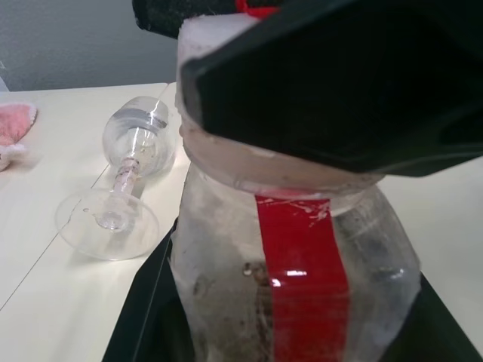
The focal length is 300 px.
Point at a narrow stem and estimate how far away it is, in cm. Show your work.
Location: (128, 173)
Opposite edges: (118, 172), (135, 178)
Apparent size = sqrt((135 - 118)^2 + (178 - 172)^2) = 18 px
Physical size: about 1.6 cm
Depth = focal length * physical size / apparent size = 300 * 1.6 / 18 = 26.7 cm
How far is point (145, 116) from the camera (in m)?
0.293
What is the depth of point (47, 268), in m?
0.230
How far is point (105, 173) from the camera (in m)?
0.327
